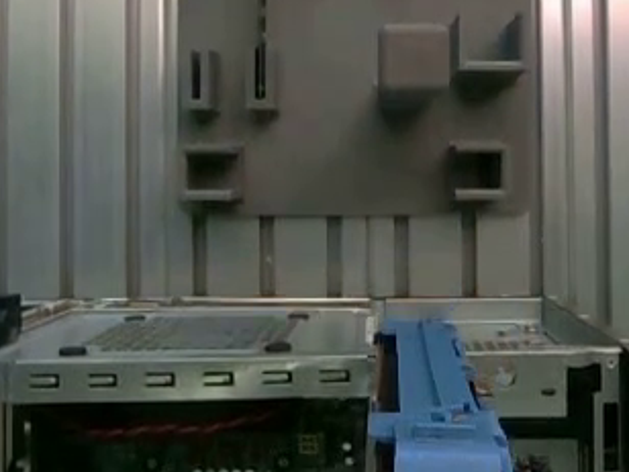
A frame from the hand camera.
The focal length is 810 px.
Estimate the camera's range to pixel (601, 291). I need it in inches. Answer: Its depth is about 18.4in.
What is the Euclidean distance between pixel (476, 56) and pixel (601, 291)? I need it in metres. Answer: Looks like 0.156m.
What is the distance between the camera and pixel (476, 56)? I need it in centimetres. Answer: Approximately 45.5cm.
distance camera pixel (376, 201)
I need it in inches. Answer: The depth is 18.5in.
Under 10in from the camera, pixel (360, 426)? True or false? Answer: False
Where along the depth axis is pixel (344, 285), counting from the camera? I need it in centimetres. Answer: About 47.8cm from the camera.
